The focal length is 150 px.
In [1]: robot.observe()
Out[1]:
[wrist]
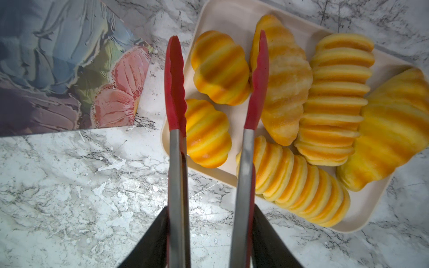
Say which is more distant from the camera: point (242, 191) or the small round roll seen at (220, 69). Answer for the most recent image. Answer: small round roll seen at (220, 69)
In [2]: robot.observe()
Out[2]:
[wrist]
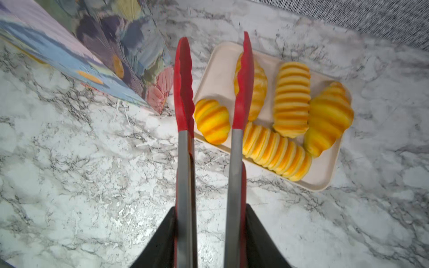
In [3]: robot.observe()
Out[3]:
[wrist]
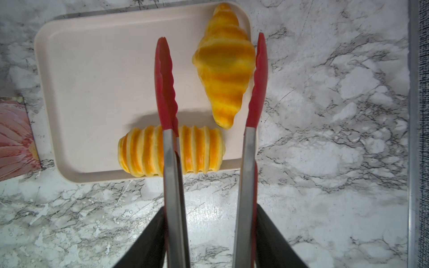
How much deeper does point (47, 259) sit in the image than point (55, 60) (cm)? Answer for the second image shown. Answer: 7.9
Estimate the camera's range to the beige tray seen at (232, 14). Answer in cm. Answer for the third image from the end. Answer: 20.0
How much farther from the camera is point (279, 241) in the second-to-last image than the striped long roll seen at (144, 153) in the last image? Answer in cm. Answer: 9.0
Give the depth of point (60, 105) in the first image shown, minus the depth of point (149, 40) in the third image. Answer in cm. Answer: -10.6
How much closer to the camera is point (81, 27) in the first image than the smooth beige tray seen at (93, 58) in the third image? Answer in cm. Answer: 11.0
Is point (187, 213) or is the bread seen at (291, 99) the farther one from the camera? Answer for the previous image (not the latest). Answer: bread seen at (291, 99)
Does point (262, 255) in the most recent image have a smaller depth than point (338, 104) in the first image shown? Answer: Yes.
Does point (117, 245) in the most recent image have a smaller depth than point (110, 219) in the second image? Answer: Yes.
